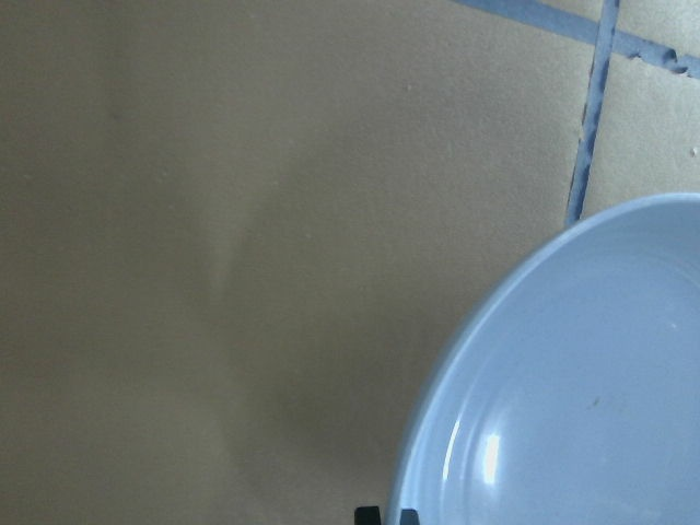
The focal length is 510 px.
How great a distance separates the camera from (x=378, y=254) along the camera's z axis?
203mm

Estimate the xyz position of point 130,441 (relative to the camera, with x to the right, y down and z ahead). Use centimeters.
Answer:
(-7.6, 6.1, 17.6)

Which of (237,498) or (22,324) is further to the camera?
(237,498)

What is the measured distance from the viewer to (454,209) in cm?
21.3

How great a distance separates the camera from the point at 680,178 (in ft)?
0.88

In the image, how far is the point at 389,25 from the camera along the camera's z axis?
18.8 cm

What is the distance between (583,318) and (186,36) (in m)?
0.17

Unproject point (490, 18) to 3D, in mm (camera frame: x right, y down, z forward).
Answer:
(56, -100, 205)

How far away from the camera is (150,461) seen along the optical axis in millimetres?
180

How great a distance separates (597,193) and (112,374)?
22.4 cm

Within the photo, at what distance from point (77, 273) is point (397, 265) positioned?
11.5 centimetres

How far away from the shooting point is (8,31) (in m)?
0.14

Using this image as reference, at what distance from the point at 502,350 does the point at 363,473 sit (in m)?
0.08

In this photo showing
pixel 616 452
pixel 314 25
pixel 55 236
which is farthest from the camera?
pixel 616 452

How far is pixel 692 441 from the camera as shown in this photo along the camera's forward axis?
203mm

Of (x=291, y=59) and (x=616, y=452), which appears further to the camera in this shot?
(x=616, y=452)

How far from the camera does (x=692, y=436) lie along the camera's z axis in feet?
0.67

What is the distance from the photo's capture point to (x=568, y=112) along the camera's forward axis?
0.23m

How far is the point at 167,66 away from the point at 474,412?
0.16 meters

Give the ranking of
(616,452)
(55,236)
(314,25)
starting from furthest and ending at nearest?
(616,452)
(314,25)
(55,236)

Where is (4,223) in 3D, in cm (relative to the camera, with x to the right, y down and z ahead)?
(-10.2, -1.2, 15.0)

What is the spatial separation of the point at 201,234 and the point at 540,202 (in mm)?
150

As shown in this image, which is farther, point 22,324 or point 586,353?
point 586,353
